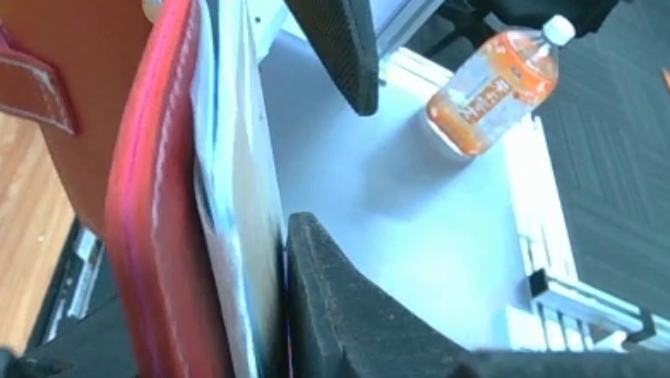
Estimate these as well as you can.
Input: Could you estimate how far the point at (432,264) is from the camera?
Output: 823 millimeters.
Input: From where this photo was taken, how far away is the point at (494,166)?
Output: 1001 millimeters.
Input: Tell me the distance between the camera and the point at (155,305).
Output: 64 millimeters.
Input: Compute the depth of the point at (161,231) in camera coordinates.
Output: 65 millimeters.
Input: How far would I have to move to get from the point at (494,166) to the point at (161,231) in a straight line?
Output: 962 millimeters.
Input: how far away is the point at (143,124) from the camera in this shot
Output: 69 millimeters.
